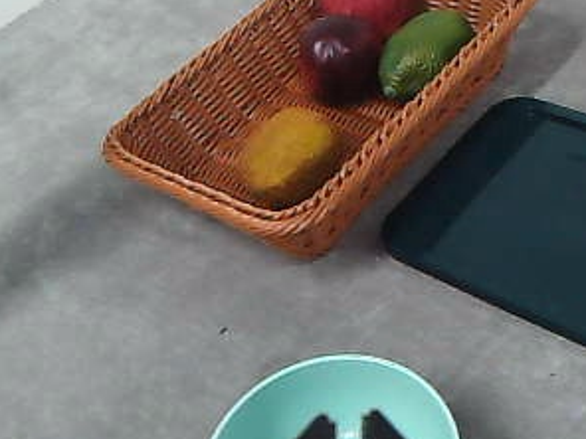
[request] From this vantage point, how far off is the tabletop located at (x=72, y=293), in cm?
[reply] 60 centimeters
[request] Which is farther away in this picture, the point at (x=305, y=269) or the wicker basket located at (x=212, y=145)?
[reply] The wicker basket located at (x=212, y=145)
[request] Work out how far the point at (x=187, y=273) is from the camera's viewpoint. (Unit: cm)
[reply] 59 centimeters
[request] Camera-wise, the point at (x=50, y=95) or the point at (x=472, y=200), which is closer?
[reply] The point at (x=472, y=200)
